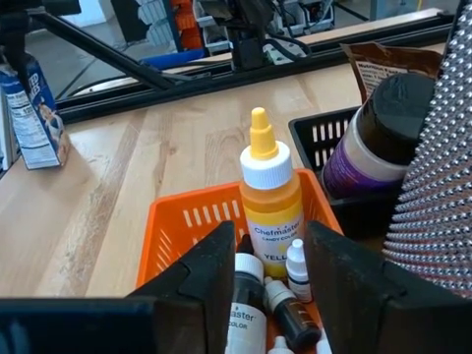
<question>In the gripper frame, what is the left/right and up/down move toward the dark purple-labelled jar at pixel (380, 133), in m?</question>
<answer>0.062 meters to the right / 0.021 meters up</answer>
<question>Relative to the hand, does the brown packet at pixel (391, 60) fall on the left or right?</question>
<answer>Right</answer>
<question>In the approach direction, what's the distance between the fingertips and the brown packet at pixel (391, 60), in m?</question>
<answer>0.117 meters</answer>
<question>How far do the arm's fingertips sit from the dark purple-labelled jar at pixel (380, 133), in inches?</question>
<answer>3.6 inches</answer>
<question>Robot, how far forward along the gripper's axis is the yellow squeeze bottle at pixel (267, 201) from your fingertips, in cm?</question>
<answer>6.1 centimeters</answer>
